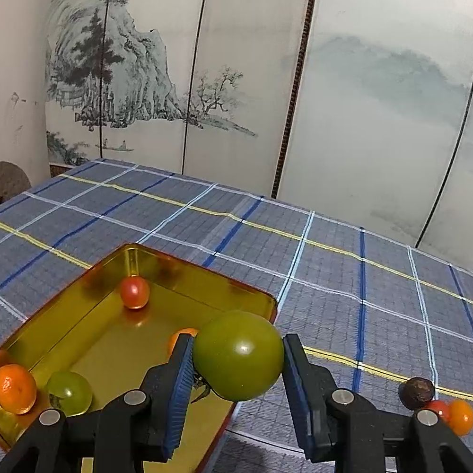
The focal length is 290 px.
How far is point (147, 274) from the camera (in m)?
0.317
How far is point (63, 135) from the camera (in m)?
1.318
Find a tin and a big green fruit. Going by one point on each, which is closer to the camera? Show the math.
Tin: pixel (60, 325), depth ≈ 23.4 cm
Big green fruit: pixel (238, 355), depth ≈ 9.7 cm
Depths: 9.7 < 23.4
Closer: big green fruit
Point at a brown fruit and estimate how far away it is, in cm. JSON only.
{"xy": [419, 391], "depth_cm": 22.5}
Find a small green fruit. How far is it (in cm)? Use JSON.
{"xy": [68, 391], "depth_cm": 17.4}
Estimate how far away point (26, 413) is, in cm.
17.2
